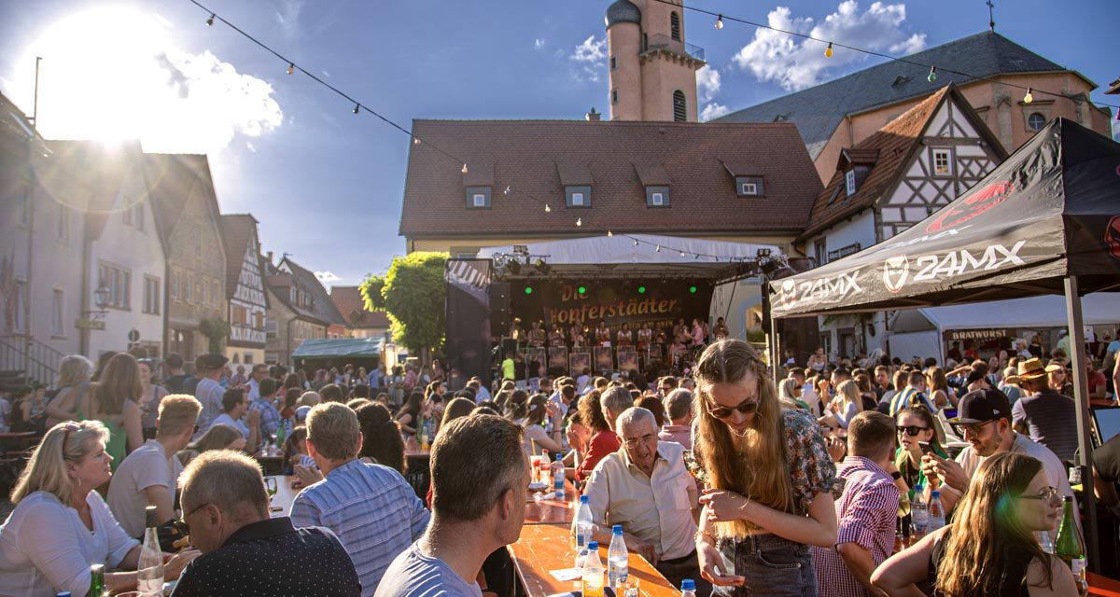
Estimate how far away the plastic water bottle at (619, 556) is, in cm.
336.7
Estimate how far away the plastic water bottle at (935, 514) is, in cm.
390.0
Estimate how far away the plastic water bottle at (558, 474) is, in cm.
590.2
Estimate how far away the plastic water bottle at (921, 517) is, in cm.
402.3
